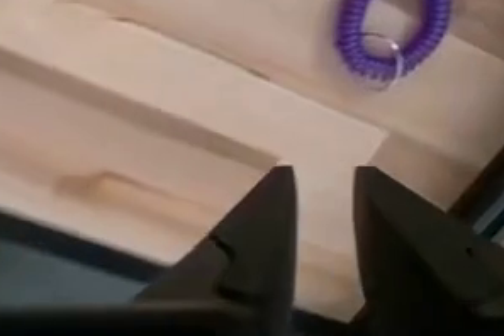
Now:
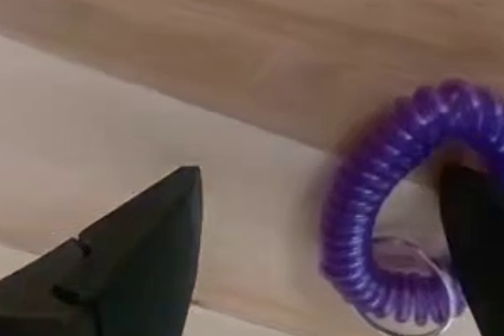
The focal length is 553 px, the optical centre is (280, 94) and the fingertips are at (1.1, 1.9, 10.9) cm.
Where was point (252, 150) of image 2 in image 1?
out of view
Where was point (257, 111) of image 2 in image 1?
out of view
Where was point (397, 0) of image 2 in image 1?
out of view
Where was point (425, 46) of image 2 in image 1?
out of view
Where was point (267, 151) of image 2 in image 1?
out of view
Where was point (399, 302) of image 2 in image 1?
[374, 68]
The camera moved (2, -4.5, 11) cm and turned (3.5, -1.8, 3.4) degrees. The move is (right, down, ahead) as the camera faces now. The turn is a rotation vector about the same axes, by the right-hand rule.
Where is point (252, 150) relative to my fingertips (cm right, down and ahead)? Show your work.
In image 1: out of view, so can't triangulate
Estimated depth ≈ 11.3 cm
Right of the camera = (x − centre x) × depth ÷ focal length = (252 − 280) × 11.3 ÷ 553 = -0.6 cm
Down from the camera = (y − centre y) × depth ÷ focal length = (150 − 94) × 11.3 ÷ 553 = 1.1 cm
From the fingertips = (right, down, depth) − fingertips = (-0.6, 1.1, 11.3) − (1.1, 1.9, 10.9) = (-1.7, -0.8, 0.4) cm
Is that point where the fingertips would close? maybe
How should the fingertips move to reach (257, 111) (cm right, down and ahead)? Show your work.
In image 1: out of view, so can't triangulate
Estimated depth ≈ 10.8 cm
Right of the camera = (x − centre x) × depth ÷ focal length = (257 − 280) × 10.8 ÷ 553 = -0.4 cm
Down from the camera = (y − centre y) × depth ÷ focal length = (111 − 94) × 10.8 ÷ 553 = 0.3 cm
From the fingertips = (right, down, depth) − fingertips = (-0.4, 0.3, 10.8) − (1.1, 1.9, 10.9) = (-1.5, -1.6, -0.1) cm
Is that point where the fingertips would close? maybe
